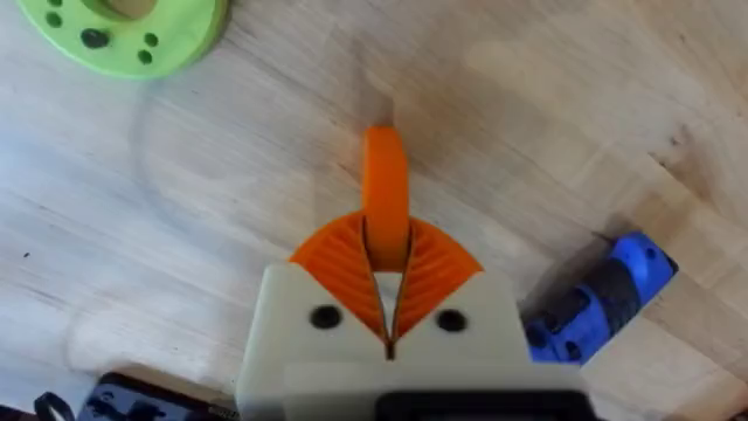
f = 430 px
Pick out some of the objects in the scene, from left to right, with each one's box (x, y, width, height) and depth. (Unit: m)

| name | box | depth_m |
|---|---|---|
| green plastic ring | [18, 0, 210, 78] | 0.196 |
| blue tool | [526, 232, 152, 133] | 0.291 |

